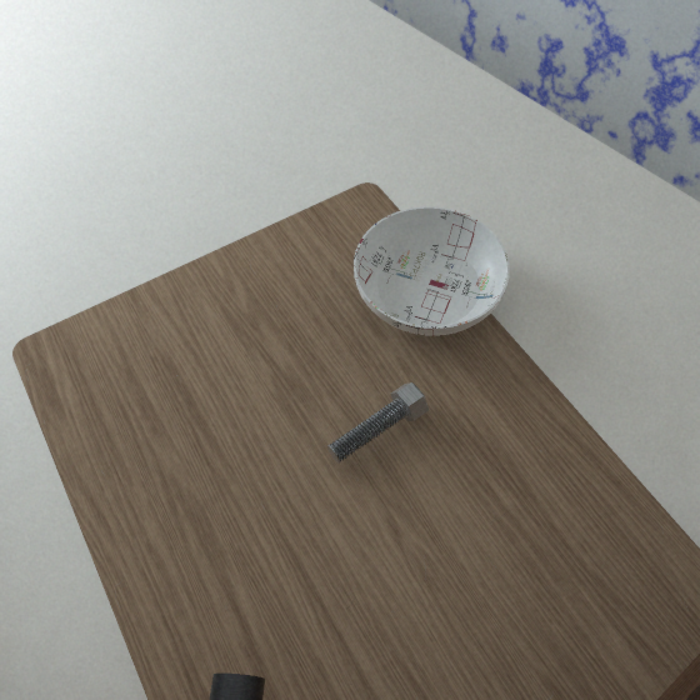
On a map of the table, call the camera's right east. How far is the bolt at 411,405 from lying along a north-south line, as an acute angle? 56°
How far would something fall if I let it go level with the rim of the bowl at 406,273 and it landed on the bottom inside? 0.8 in
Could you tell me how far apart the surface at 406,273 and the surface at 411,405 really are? 4.0 in
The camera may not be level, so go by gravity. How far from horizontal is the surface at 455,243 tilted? 36°
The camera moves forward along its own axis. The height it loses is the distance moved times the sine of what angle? 58°
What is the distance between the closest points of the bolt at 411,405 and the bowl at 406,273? 1.2 in
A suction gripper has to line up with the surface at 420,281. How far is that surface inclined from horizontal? 0°
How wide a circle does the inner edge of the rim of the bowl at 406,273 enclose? 3.6 in
